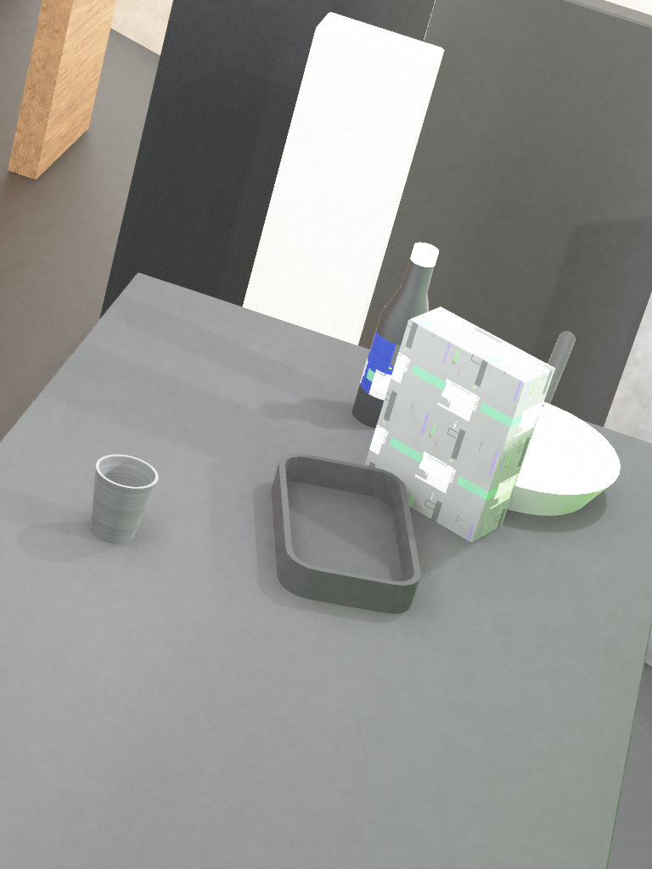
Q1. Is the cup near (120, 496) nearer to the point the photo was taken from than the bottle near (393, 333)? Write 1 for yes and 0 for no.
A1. 1

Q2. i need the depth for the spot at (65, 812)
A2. about 1.99m

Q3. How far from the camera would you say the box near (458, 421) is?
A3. about 2.54m

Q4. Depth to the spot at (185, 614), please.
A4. about 2.30m

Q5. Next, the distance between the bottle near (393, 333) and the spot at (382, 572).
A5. about 0.36m

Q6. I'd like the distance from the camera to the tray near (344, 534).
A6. about 2.52m

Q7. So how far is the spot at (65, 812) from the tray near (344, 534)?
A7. about 0.62m

